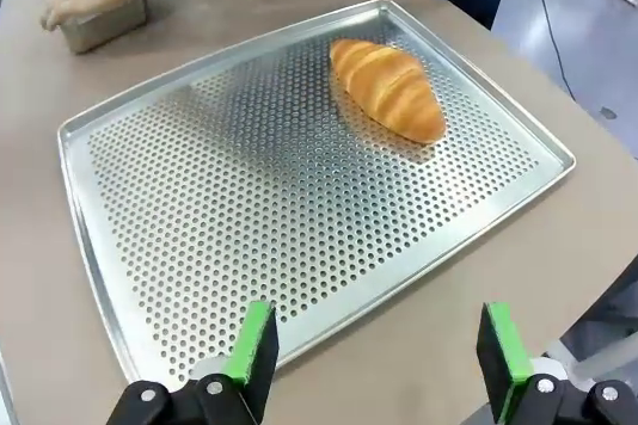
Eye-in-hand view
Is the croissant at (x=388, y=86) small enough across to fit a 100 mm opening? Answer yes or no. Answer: Yes.
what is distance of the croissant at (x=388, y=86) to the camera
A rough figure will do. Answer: 36 cm.
